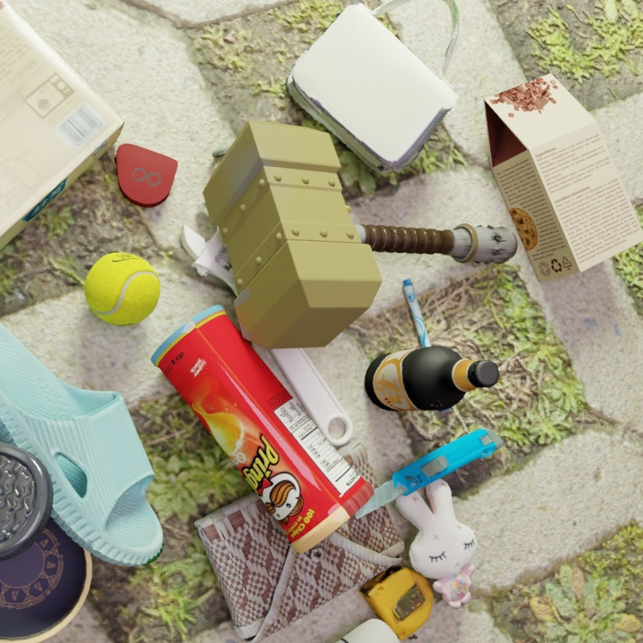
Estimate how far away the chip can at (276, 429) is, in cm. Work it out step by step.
Edge pixels: (181, 326), (340, 526)
True span across the line of sight ≈ 22.6 cm
Span in the image = √((340 − 181)² + (526 − 326)²) = 256 px
Focal length ≈ 820 px
Distance = focal length × true span ÷ span in the image = 820 × 22.6 ÷ 256 = 72.4 cm
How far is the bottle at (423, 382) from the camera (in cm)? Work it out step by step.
Edge pixels: (365, 378), (499, 378)
True span across the line of sight ≈ 12.3 cm
Span in the image = 499 − 365 = 134 px
Distance = focal length × true span ÷ span in the image = 820 × 12.3 ÷ 134 = 75.3 cm
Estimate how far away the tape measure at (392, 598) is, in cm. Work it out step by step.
Edge pixels: (376, 576), (422, 625)
True span across the line of sight ≈ 6.6 cm
Span in the image = √((422 − 376)² + (625 − 576)²) = 67 px
Distance = focal length × true span ÷ span in the image = 820 × 6.6 ÷ 67 = 80.8 cm
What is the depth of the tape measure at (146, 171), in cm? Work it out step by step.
Edge pixels: (114, 159), (174, 180)
True span across the line of sight ≈ 5.9 cm
Span in the image = √((174 − 114)² + (180 − 159)²) = 64 px
Distance = focal length × true span ÷ span in the image = 820 × 5.9 ÷ 64 = 75.6 cm
